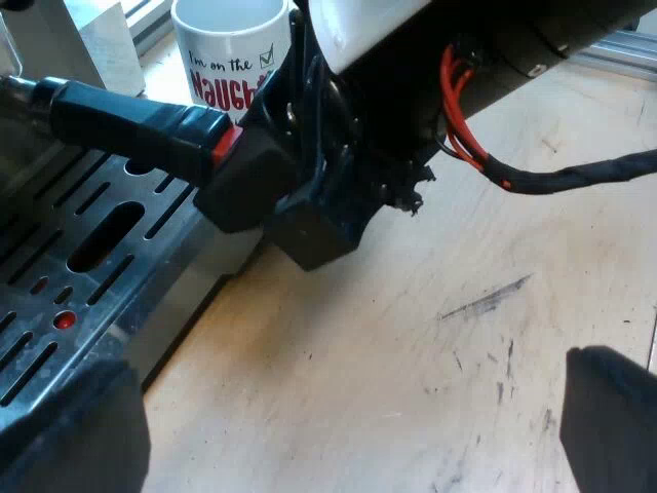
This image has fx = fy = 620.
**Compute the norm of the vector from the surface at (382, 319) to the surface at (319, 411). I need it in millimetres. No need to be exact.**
70 mm

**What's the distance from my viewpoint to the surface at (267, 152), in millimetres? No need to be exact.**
216 mm

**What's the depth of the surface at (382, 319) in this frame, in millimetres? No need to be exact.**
377 mm

